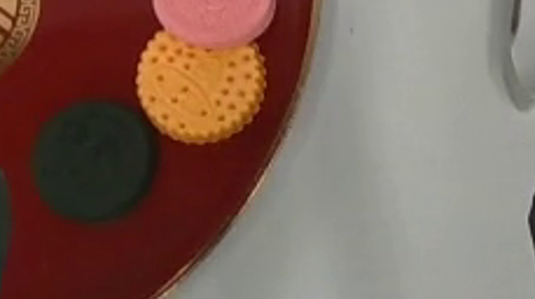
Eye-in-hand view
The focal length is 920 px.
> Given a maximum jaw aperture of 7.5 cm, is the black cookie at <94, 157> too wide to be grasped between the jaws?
no
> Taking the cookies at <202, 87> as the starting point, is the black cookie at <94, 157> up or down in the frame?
down
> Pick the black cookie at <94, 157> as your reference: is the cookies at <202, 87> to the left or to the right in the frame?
right
